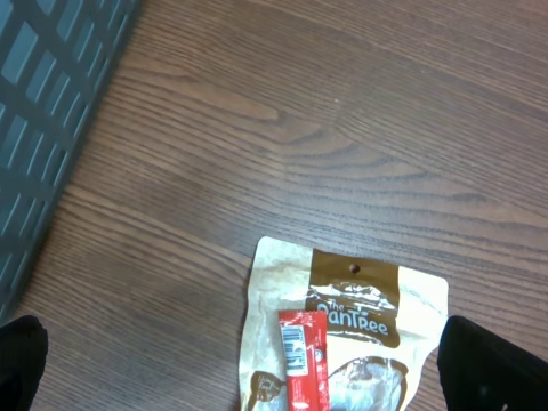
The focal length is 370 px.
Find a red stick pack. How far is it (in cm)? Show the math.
Pixel: (301, 323)
Opposite edges: (287, 361), (325, 360)
Size in the image = √((325 - 287)² + (361 - 360)²) = 38 px
Physical size ≈ 2.7 cm
Distance from the camera = focal length × physical size / size in the image = 370 × 2.7 / 38 = 26.3 cm
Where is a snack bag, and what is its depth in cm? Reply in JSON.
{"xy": [384, 301], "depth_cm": 27.7}
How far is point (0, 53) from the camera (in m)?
0.158
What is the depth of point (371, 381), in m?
0.265
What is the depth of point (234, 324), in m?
0.289
